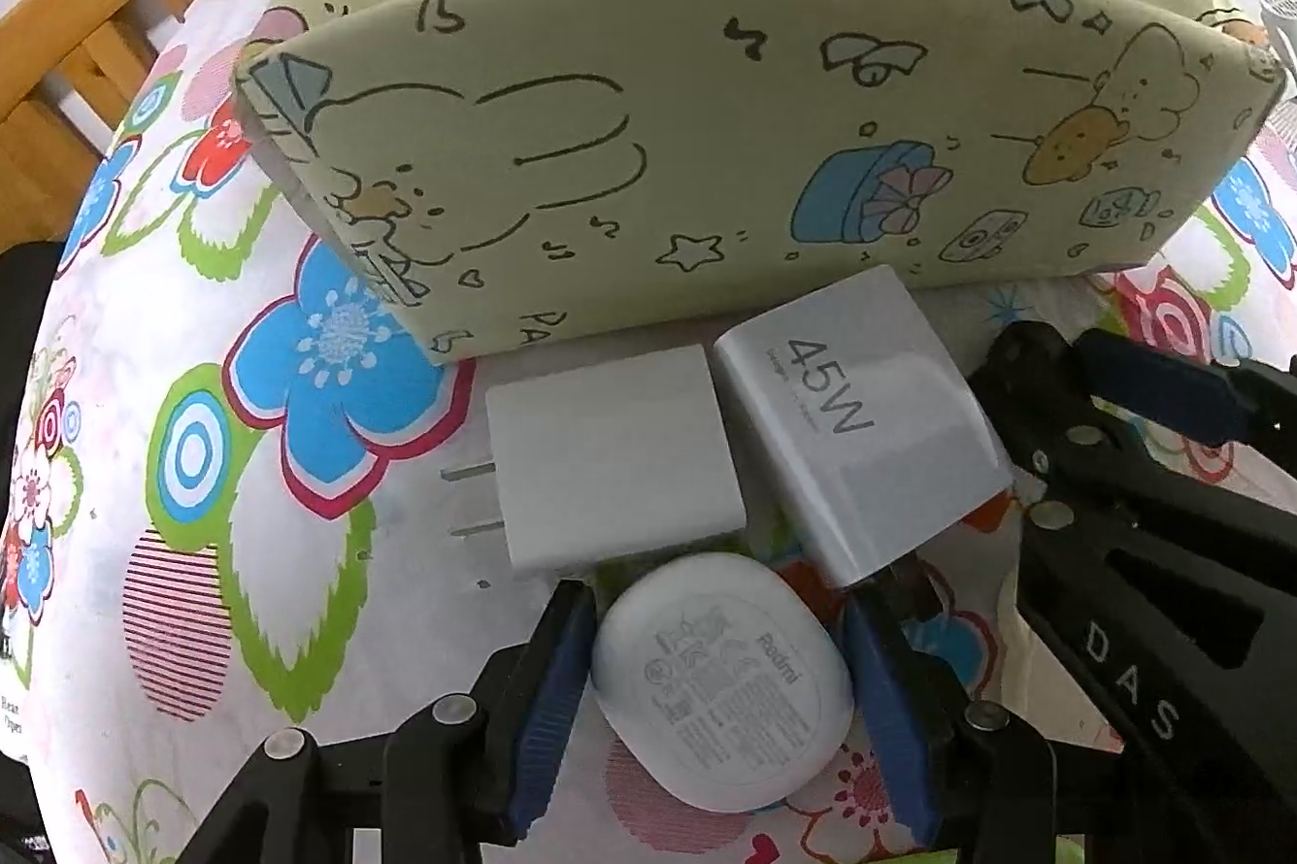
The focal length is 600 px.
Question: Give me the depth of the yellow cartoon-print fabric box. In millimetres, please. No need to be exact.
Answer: 82 mm.

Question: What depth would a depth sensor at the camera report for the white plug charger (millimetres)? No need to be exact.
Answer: 111 mm.

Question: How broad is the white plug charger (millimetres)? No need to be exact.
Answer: 45 mm.

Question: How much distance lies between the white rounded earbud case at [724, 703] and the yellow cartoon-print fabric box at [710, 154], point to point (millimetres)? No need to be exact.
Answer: 91 mm.

